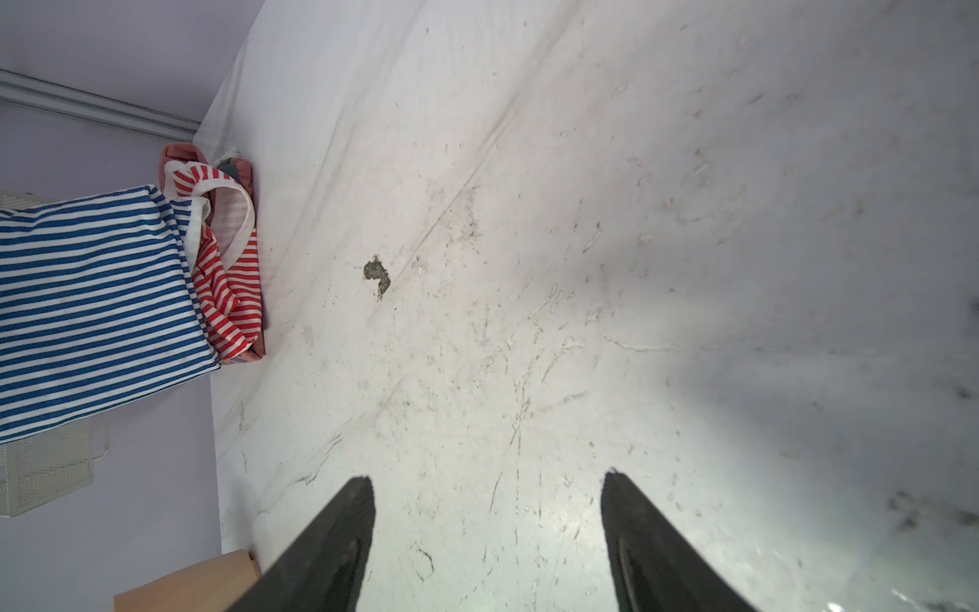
1. Under 80 cm from my fingertips to the striped cloth at (103, 338)?
Yes.
